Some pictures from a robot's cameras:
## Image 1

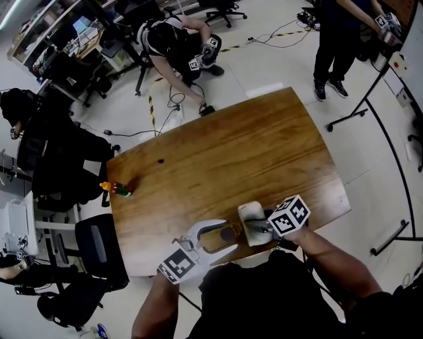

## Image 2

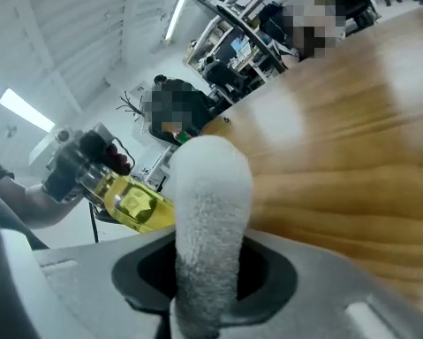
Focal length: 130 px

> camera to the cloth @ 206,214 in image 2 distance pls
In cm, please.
7.0
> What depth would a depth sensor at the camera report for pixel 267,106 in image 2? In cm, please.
29.4
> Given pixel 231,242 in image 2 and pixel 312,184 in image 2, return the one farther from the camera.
pixel 312,184 in image 2
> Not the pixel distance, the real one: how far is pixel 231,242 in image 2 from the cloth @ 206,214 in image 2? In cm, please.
2.4
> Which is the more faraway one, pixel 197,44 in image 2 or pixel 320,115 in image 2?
pixel 197,44 in image 2
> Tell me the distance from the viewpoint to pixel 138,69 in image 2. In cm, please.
240.4
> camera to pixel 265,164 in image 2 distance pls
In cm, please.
19.1
